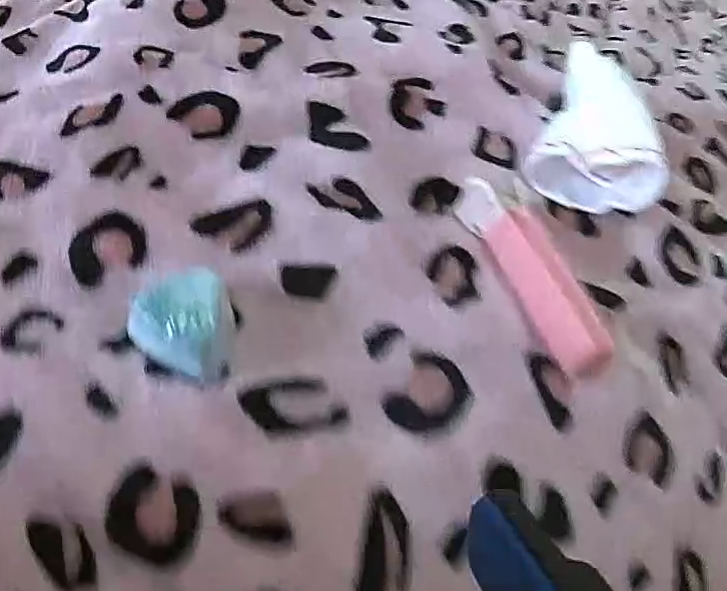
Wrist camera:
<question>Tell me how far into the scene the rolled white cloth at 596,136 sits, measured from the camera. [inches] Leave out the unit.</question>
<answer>12.0</answer>
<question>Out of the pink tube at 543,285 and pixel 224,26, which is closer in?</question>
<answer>pink tube at 543,285</answer>
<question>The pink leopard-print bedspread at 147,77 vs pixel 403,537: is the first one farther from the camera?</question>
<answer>Yes</answer>
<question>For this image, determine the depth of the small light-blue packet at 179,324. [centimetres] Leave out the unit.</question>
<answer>21.8</answer>
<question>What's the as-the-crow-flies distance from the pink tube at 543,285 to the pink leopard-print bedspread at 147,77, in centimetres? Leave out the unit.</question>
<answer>22.7</answer>
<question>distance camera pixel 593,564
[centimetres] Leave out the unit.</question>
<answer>21.4</answer>
